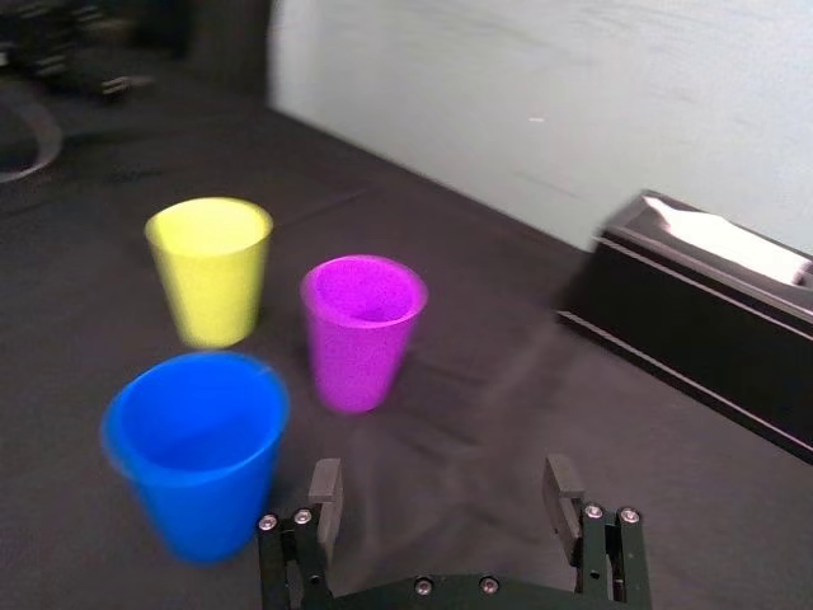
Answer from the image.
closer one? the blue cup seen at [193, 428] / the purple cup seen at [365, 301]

the blue cup

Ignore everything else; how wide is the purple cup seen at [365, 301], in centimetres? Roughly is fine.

6 cm

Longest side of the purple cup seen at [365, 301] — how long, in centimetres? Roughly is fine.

9 cm

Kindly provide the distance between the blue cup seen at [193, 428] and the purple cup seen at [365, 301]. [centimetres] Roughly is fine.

13 cm

